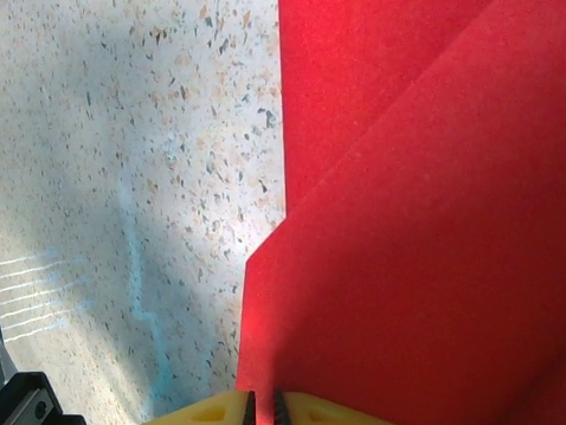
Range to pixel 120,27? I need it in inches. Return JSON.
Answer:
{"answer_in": 5.8}
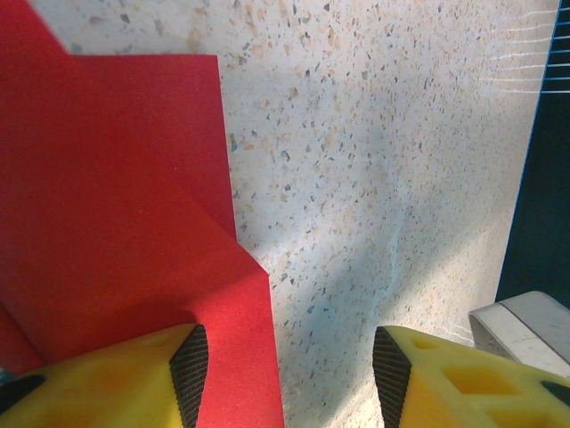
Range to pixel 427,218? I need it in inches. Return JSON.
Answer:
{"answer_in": 8.8}
